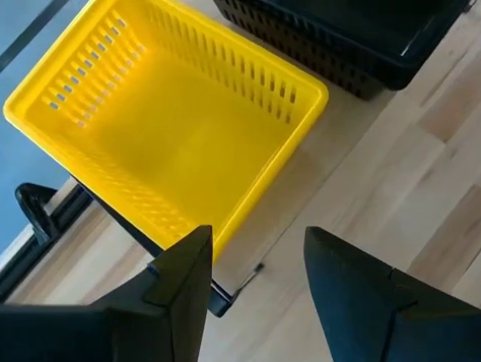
**From this vantage point, how far off is the yellow basket at pixel (165, 109)? (in mm) Leave out the unit.**
246

**Along the gripper's pointing direction, would the black basket at pixel (366, 70) lie beyond a 200 millimetres advance? (yes/no)**
No.

**To get the tool pointing straight at the black basket at pixel (366, 70), which way do I go and by how much? (in mm) Leave out the unit. Positive means left and up.**
-68, +53

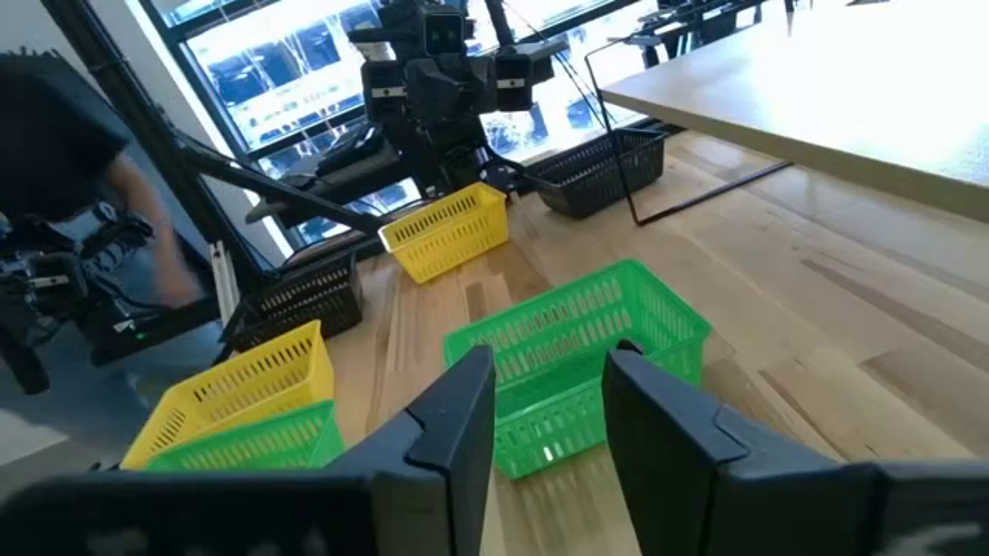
**From this vantage point, how far off is the green basket at pixel (550, 337)? (in mm) Leave out the unit.**
379

